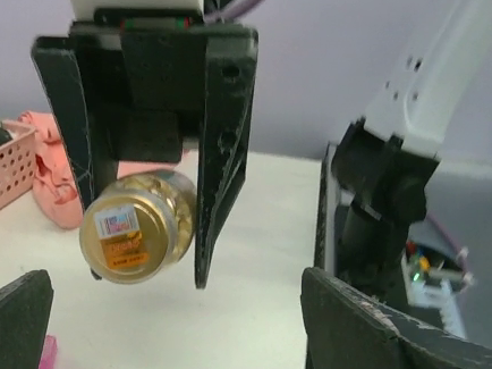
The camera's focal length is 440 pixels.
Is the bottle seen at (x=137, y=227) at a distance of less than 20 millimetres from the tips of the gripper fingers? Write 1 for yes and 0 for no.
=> 0
